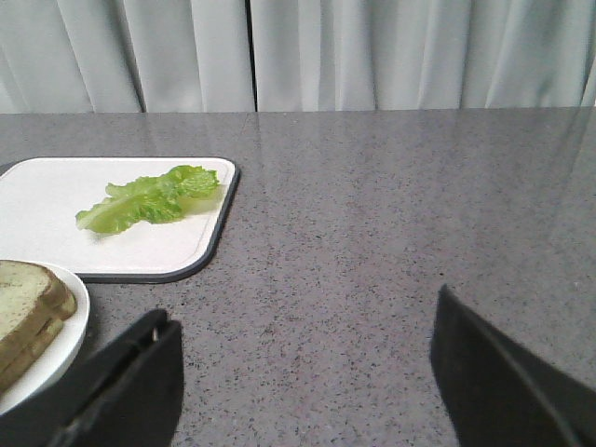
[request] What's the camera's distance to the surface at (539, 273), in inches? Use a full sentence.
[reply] Along the camera's viewing axis, the surface at (539, 273) is 16.6 in out.
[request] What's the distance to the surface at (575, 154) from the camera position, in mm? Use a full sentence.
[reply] Seen from the camera, the surface at (575, 154) lies at a depth of 615 mm.
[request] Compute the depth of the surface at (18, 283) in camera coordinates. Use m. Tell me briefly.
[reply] The depth of the surface at (18, 283) is 0.368 m.
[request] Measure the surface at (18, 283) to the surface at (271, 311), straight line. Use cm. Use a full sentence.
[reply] A straight line from the surface at (18, 283) to the surface at (271, 311) would be 20.4 cm long.
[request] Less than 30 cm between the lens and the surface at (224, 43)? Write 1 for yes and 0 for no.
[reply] 0
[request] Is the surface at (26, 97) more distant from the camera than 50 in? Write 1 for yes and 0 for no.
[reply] 0
